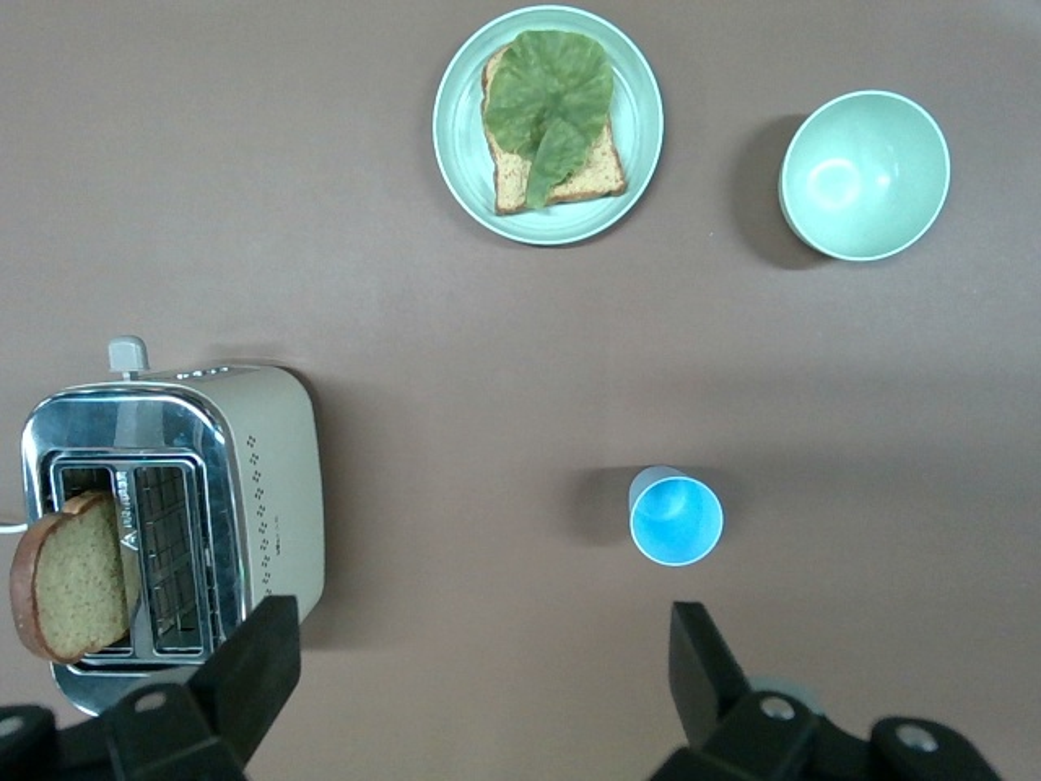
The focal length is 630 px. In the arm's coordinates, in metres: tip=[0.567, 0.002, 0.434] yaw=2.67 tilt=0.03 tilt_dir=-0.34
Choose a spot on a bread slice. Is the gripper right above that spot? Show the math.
Bread slice: at (70, 610)
Going straight down, the gripper lands at: (531, 419)
Error right in the picture ≈ -0.308 m
Error up in the picture ≈ -0.099 m
Picture right, in the arm's axes = (cos(yaw), sin(yaw)) = (cos(2.67), sin(2.67)) = (-0.891, 0.454)
Picture up, in the arm's axes = (-sin(yaw), cos(yaw)) = (-0.454, -0.891)
Move = error right * picture right + error up * picture up = -0.308 * (-0.891, 0.454) + (-0.099) * (-0.454, -0.891) = (0.319, -0.052) m
New position = tip + move = (0.567, 0.002) + (0.319, -0.052) = (0.886, -0.050) m
Distance to move = sqrt(0.319^2 + (-0.052)^2) = 0.323 m
Lined up (within 0.02 m)? 0.323 >= 0.02, so no
